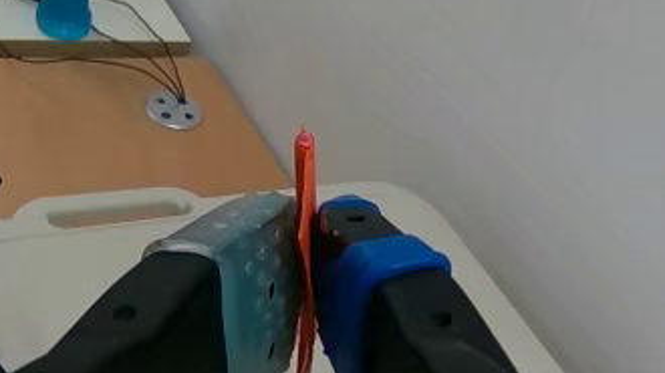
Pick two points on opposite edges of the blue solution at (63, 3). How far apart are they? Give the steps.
True size ~ 6.2 cm
Endpoints: (39, 3), (89, 3)
Size in pixels = 89 - 39 = 50 px
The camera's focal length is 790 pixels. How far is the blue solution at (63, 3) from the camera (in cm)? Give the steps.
Distance from the camera = focal length * true size / size in pixels = 790 * 6.2 / 50 = 98.0 cm
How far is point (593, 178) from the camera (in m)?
0.67
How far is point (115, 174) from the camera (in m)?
0.91
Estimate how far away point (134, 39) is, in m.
1.09
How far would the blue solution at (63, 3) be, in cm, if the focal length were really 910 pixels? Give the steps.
Distance from the camera = focal length * true size / size in pixels = 910 * 6.2 / 50 = 112.8 cm
